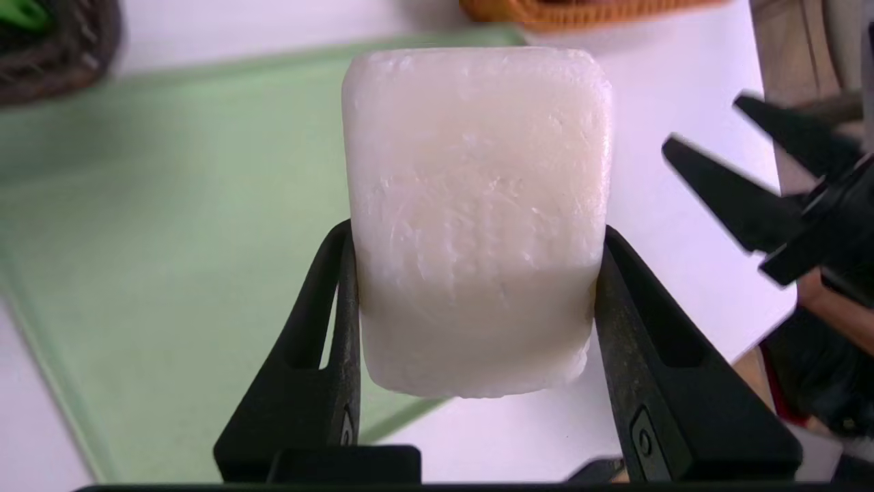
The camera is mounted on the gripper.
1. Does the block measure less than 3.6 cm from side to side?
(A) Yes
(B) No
(B)
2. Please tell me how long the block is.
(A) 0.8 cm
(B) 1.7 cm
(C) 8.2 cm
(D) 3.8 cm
(C)
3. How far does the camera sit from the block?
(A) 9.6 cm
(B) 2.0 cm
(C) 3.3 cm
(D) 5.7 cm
(A)
